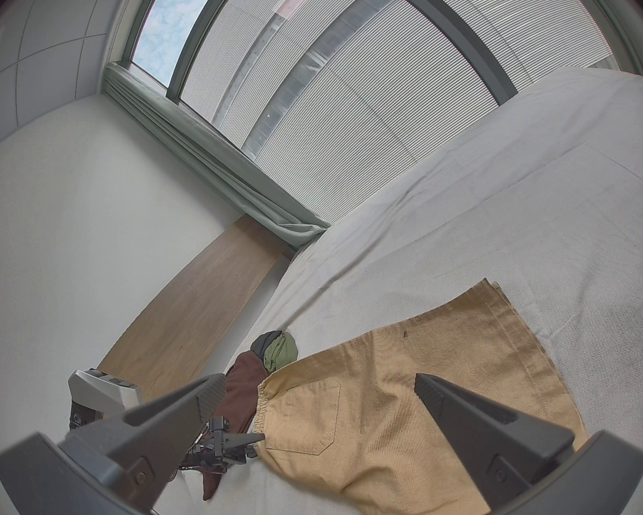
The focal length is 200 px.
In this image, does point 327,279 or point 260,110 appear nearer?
point 327,279

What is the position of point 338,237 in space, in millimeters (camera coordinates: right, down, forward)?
(82, -98, 992)

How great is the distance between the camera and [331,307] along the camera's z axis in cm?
53.5

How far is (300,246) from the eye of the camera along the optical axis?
4.772 feet

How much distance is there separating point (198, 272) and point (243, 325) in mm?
389

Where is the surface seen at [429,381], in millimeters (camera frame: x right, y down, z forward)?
(49, 54, 75)

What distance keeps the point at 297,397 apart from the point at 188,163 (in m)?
1.566

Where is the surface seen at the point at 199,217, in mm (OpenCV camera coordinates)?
(-798, -275, 1219)

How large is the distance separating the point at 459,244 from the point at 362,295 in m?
0.236

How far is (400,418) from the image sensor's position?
7.11 inches

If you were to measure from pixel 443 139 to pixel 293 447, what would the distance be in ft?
4.319

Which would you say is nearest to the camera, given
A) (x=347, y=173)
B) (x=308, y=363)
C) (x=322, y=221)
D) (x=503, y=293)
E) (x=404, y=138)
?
(x=503, y=293)

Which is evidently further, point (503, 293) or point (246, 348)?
point (246, 348)

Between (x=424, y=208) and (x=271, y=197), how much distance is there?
3.283 ft

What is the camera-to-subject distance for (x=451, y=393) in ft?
0.196

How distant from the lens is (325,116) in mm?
1011

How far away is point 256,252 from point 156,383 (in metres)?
0.939

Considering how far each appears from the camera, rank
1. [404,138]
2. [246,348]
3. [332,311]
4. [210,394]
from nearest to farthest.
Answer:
[210,394], [332,311], [246,348], [404,138]

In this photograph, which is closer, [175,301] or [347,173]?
[175,301]

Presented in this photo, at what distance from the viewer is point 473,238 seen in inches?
12.34

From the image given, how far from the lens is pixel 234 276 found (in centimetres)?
113.8

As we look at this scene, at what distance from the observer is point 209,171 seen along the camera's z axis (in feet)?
4.085

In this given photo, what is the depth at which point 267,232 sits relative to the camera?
1.458 metres
